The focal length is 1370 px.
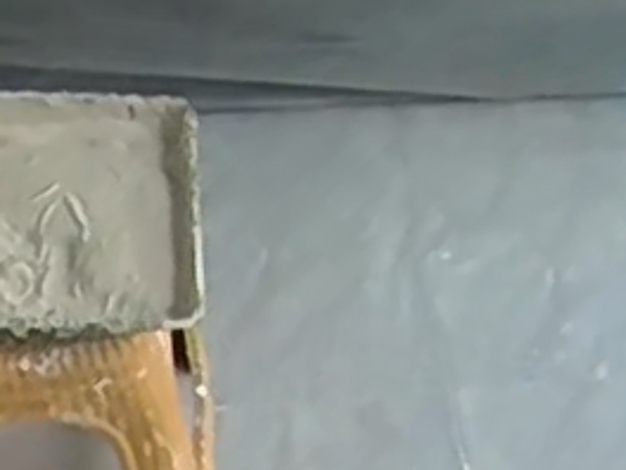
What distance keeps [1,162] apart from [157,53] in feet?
1.457

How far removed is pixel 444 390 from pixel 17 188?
617 millimetres

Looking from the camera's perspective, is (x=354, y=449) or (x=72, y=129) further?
(x=354, y=449)

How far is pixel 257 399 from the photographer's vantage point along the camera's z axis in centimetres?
172.6

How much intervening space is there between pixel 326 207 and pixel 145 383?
1.840 ft

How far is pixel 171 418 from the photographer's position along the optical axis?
1386 millimetres

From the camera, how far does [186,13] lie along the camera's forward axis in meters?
1.740

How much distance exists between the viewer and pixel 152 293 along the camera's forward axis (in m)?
1.260

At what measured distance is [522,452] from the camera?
5.593 ft

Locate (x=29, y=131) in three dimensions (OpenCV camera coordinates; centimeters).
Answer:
(-28.2, -10.3, 137.2)

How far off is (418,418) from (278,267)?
0.931 feet

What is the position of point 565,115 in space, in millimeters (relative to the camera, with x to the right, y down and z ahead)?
(352, -167, 1912)

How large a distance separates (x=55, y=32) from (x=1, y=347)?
1.908ft

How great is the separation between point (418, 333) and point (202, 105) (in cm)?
42.3

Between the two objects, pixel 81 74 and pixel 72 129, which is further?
pixel 81 74

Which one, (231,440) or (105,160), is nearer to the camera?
(105,160)

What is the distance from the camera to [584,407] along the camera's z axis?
1.719m

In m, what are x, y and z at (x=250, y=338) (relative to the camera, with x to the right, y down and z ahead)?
(-0.080, 0.131, 1.747)

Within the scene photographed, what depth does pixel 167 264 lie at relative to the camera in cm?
127.5

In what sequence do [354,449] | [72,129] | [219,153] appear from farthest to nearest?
1. [219,153]
2. [354,449]
3. [72,129]

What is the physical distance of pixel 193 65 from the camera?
1.787 m

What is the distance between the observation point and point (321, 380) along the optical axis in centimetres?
173.1

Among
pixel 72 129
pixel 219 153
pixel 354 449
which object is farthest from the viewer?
pixel 219 153
